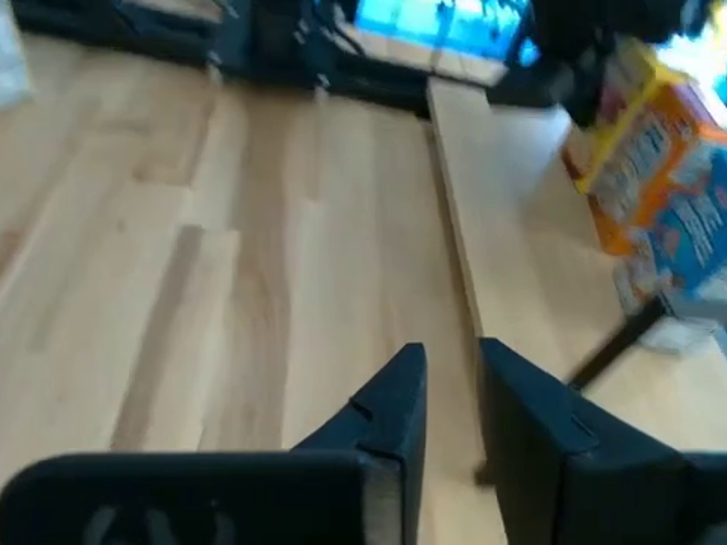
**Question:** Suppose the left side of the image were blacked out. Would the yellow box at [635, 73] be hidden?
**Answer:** No

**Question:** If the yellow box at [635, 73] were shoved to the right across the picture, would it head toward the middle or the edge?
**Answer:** The edge

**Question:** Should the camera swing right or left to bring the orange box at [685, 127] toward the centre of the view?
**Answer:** Right

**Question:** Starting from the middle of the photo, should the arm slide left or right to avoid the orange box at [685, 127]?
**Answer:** Left

